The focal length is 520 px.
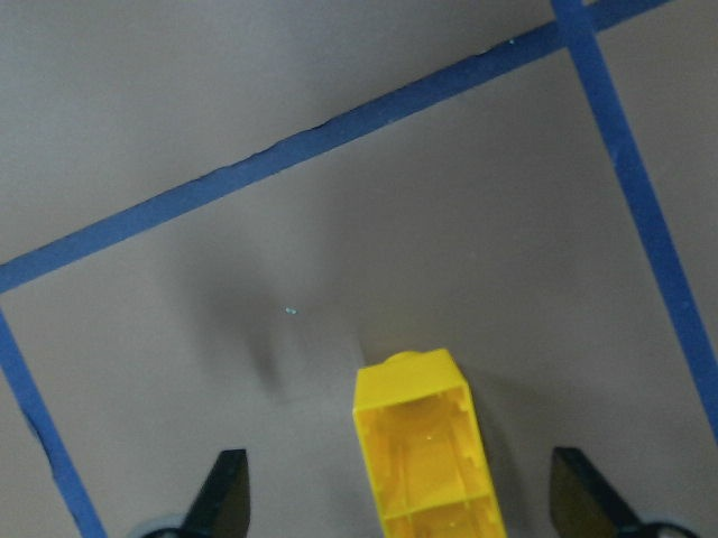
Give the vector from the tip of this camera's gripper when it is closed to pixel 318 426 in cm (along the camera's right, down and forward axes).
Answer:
(-2.9, 0.1, 3.5)

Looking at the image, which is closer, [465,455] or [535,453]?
[465,455]

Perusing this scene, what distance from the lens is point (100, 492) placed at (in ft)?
0.662

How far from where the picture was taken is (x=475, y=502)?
0.142 meters

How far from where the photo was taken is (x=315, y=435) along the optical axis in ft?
0.643

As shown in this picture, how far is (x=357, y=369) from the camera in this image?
19.3 centimetres

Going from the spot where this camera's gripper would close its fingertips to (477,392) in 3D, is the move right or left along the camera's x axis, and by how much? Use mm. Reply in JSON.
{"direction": "right", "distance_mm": 30}

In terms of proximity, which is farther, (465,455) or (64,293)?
(64,293)

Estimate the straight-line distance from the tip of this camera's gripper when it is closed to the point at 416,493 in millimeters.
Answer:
15

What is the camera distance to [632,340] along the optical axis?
187 mm

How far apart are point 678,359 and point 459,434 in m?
0.092

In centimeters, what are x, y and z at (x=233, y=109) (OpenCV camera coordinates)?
(-4.5, -5.8, 18.5)

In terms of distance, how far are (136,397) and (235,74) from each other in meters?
0.125

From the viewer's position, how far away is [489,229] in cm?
18.5

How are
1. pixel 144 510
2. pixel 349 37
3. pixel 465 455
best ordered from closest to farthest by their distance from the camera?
1. pixel 465 455
2. pixel 349 37
3. pixel 144 510

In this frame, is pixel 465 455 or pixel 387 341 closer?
pixel 465 455

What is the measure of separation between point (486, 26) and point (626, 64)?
5.0 centimetres

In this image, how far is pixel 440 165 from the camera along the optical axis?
184 millimetres

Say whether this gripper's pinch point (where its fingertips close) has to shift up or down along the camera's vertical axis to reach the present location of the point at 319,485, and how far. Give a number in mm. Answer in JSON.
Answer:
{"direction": "down", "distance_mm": 24}

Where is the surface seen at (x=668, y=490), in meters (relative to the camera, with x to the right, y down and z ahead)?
(0.114, 0.082, 0.193)

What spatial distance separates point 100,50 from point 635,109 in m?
0.189

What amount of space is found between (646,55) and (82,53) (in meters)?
0.197

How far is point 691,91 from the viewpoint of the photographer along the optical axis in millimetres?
178

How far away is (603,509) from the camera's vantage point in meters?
0.114

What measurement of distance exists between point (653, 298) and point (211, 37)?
182 mm

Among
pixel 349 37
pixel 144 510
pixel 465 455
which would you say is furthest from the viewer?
pixel 144 510

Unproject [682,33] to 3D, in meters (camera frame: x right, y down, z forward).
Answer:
(0.109, -0.081, 0.176)
